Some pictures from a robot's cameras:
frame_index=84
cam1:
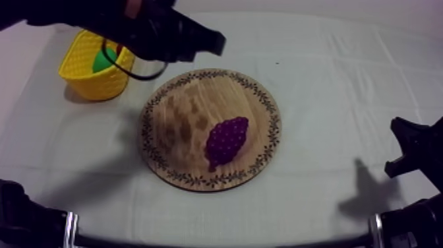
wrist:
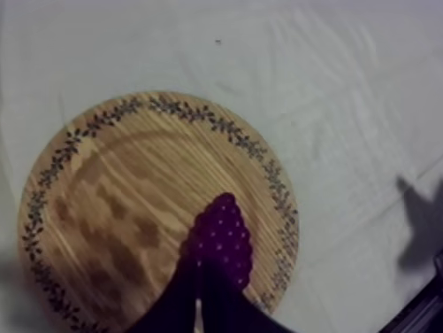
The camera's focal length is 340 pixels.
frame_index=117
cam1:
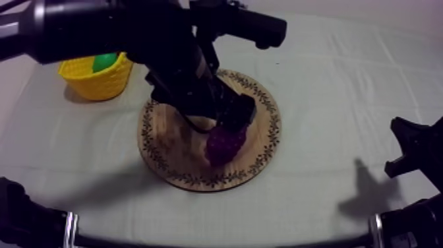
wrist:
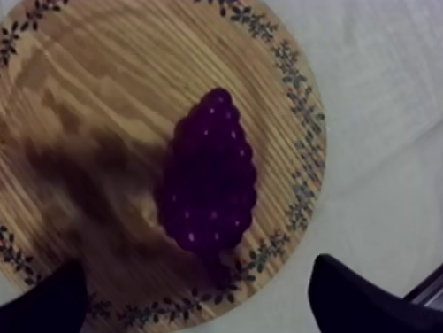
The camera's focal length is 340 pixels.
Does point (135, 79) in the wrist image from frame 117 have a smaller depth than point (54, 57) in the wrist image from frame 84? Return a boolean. true
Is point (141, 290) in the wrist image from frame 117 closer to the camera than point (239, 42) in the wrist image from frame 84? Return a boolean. true
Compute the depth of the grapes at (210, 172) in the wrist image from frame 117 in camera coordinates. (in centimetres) 27.3 cm
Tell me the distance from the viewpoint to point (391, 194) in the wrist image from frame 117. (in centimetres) 29.9 cm
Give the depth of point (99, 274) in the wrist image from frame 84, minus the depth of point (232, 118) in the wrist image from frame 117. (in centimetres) 8.0 cm
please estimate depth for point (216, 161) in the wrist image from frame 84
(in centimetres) 41.7 cm
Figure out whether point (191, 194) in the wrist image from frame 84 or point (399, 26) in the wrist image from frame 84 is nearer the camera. point (191, 194) in the wrist image from frame 84
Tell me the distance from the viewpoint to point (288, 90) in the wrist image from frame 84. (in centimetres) 46.7 cm
